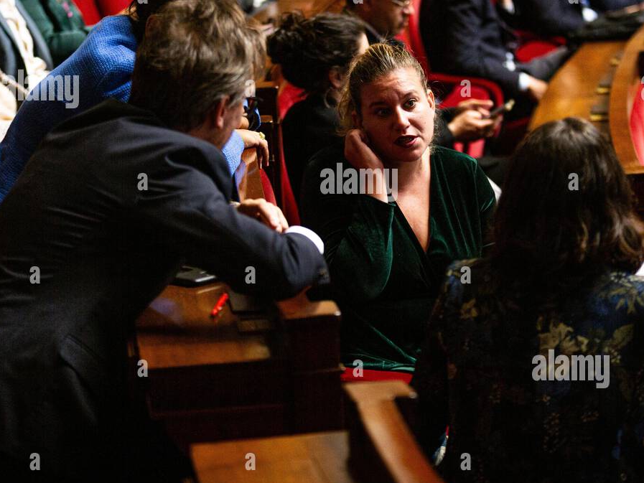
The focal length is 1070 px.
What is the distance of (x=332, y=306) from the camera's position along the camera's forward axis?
1320 millimetres

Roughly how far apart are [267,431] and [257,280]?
0.64ft

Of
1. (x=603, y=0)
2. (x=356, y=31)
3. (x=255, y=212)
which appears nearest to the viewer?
(x=255, y=212)

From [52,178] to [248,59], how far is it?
11.2 inches

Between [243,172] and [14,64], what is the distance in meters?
1.33

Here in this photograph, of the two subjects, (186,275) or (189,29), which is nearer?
(189,29)

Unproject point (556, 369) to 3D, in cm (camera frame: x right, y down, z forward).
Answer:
(27, 15, 123)

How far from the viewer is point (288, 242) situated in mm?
1341

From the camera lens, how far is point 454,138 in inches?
123

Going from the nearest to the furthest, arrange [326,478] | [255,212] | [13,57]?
[326,478]
[255,212]
[13,57]

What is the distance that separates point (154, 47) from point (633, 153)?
1485 mm

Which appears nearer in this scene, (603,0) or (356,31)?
(356,31)

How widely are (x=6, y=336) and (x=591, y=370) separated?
693mm

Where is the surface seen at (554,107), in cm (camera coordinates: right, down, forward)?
(68, -39, 308)

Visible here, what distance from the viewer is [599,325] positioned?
123cm

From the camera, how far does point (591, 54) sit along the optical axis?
3.68 metres

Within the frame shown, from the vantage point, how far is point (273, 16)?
3.66 m

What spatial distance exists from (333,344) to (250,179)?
611mm

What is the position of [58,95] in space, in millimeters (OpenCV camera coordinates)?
(-415, -230, 1694)

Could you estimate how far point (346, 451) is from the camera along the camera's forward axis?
125 centimetres

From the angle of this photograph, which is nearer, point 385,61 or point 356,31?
point 385,61

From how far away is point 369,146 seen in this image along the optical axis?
1.85 m

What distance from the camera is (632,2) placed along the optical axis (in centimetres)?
475
